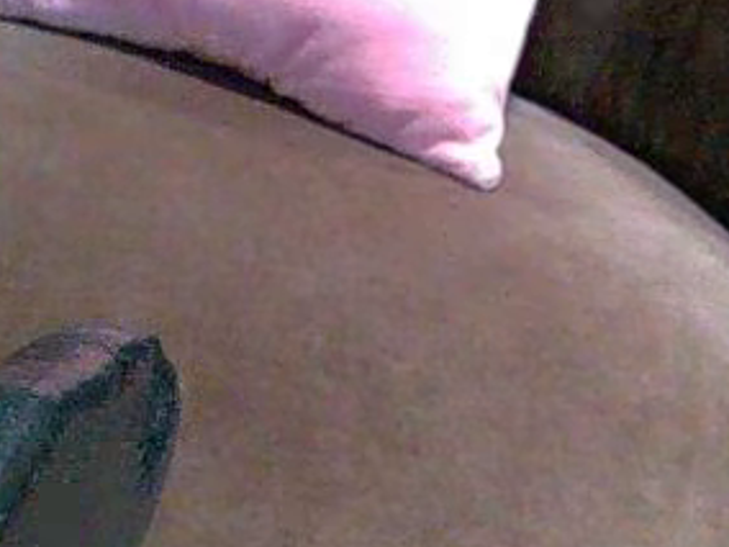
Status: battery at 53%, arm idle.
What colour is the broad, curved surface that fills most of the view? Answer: Brownish grey
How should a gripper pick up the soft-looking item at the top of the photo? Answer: Pinch it gently by its corner
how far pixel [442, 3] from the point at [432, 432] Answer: 22.3 centimetres.
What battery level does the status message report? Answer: The battery is at 53%.
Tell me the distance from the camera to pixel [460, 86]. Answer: 49.0 centimetres.
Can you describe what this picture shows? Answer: A pink and white cushion-like item rests on a wide, curved brownish-grey surface, with a dark greenish, pointed shape at the lower left and a dark area at the upper right.
